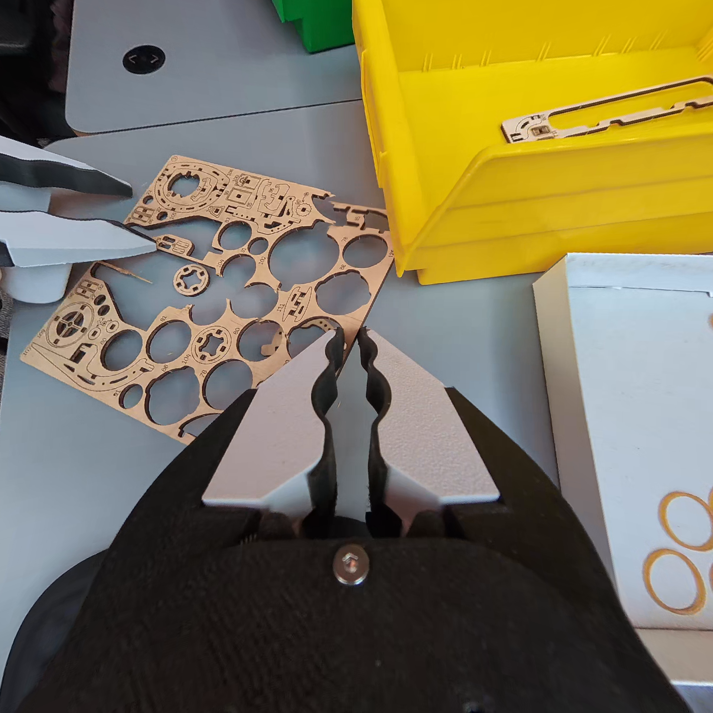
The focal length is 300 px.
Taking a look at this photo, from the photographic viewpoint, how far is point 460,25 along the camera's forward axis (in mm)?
210

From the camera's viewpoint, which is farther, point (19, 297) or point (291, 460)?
point (19, 297)

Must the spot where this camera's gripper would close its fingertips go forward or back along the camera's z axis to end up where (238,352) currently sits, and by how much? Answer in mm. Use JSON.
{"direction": "forward", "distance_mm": 19}

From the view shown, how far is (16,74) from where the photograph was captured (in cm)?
55.3

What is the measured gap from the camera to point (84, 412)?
171mm

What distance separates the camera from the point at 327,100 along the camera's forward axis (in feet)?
0.803

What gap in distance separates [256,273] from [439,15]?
0.216 metres

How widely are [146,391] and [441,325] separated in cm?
17.3

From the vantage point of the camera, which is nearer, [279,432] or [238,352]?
[279,432]

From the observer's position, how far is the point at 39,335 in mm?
179

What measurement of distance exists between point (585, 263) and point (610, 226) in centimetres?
2.5

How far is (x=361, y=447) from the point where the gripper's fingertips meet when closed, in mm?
66

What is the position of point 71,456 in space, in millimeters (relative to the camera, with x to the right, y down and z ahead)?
(-157, 55, 165)

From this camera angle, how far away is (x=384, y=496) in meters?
0.074

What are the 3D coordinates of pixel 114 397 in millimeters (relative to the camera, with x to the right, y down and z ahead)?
(-130, 22, 161)

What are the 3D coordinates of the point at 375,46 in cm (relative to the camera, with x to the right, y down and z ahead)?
(1.1, -18.1, 17.5)

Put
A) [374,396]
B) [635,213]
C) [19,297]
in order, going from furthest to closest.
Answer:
[19,297] > [635,213] > [374,396]

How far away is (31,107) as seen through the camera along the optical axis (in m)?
0.587

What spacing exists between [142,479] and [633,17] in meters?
0.455

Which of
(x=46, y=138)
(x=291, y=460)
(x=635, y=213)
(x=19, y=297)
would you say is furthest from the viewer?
(x=46, y=138)

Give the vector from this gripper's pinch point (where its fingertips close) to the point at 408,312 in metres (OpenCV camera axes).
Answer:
(0.034, -0.015, 0.035)

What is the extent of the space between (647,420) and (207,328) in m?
0.256

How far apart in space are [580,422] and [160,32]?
442 mm

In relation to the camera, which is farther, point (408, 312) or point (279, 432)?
point (408, 312)

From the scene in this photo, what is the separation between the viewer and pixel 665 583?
0.150m

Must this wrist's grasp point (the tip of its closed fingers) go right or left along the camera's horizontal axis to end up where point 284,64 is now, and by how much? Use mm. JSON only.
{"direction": "left", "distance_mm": 60}

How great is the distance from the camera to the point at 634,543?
154 mm
